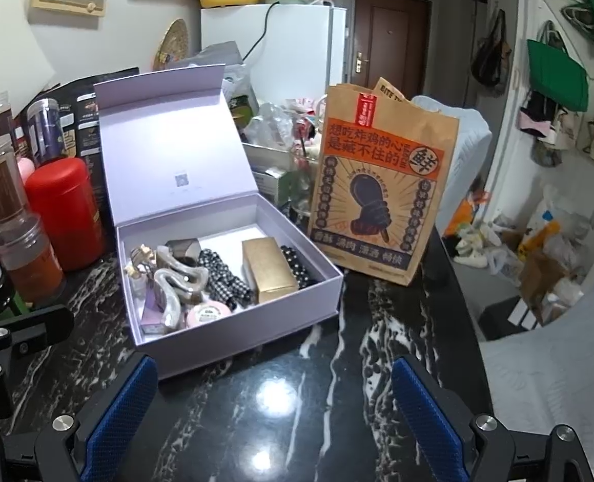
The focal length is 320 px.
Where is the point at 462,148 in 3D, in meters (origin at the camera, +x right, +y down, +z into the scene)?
(0.329, -0.187, 0.547)

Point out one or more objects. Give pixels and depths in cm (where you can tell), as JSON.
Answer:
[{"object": "pink round tin", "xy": [207, 314]}, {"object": "brown paper bag", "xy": [384, 183], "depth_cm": 36.0}, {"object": "red canister", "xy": [66, 212], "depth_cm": 34.1}, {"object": "gold carton", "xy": [269, 268], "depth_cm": 36.1}, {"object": "lilac gift box", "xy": [282, 322], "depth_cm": 31.8}, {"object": "checked scrunchie", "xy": [220, 276], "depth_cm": 37.1}]

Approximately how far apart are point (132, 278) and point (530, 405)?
2.642 ft

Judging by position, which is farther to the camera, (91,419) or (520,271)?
(520,271)

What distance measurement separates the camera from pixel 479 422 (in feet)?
0.223

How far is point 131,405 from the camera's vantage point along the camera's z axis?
81 millimetres

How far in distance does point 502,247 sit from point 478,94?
1250 mm

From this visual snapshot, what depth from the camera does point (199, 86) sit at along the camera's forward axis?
1.613 ft

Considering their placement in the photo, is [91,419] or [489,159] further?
[489,159]

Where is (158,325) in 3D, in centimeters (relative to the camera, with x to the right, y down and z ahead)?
(-14.8, 8.9, 30.6)

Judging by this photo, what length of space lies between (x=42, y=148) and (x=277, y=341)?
17.38 inches

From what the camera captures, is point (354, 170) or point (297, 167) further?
point (297, 167)

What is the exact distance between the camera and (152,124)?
0.448 meters

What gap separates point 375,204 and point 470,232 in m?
1.778

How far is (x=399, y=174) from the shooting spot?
34.6cm

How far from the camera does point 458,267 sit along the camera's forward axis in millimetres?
1676

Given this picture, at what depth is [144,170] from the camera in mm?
423

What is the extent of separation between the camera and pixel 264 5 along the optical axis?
0.857 meters
